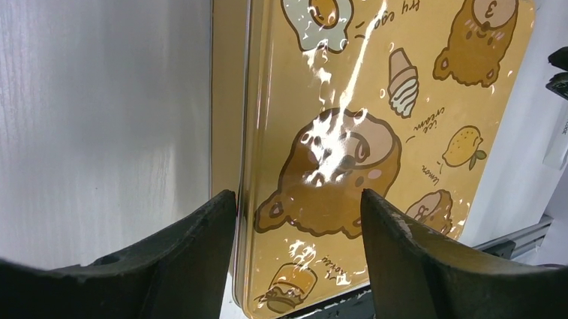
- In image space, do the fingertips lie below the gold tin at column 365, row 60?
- Yep.
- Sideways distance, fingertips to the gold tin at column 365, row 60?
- 3.1 cm right.
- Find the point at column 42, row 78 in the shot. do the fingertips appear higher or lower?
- Lower.
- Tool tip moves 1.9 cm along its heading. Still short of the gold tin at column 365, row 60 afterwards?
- Yep.
